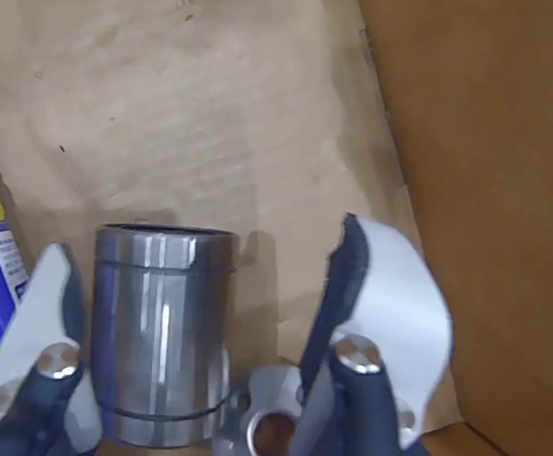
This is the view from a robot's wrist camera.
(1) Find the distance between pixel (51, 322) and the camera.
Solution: approximately 8.7 cm
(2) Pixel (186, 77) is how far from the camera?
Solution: approximately 17.5 cm
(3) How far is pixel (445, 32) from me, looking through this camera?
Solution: approximately 14.6 cm
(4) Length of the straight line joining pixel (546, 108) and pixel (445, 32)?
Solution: approximately 4.2 cm
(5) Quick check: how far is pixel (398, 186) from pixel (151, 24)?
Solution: approximately 11.9 cm
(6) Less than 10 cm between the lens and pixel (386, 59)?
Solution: no
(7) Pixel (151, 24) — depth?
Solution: approximately 17.0 cm
